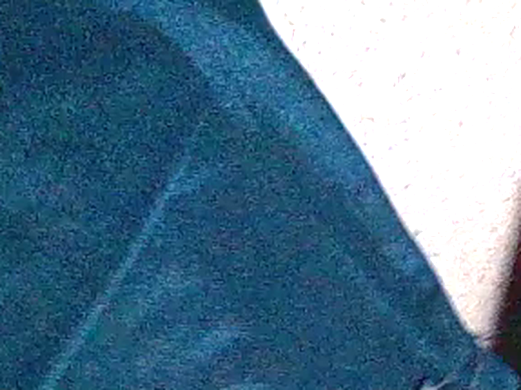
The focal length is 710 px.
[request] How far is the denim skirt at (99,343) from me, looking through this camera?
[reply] Around 9.0in
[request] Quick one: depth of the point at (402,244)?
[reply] Around 12.6in
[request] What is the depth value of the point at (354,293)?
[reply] Around 12.0in
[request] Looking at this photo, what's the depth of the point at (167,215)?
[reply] Around 9.8in
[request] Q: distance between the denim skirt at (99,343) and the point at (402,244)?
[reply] Around 5.9in
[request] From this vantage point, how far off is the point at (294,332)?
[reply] Around 11.1in
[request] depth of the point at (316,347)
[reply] Around 11.3in
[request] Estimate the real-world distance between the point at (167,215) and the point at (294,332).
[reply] Around 2.9in
